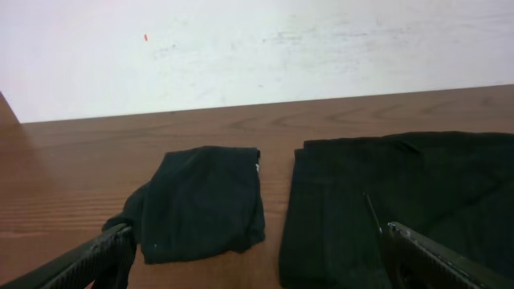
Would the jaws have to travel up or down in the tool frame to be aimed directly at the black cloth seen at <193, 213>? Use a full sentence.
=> In the gripper's frame, the vertical direction toward the black cloth seen at <193, 213> is down.
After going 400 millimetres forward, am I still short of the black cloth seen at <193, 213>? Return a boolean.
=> false
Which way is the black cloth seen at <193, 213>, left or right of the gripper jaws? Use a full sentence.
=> Measured against the claw, the black cloth seen at <193, 213> lies left.
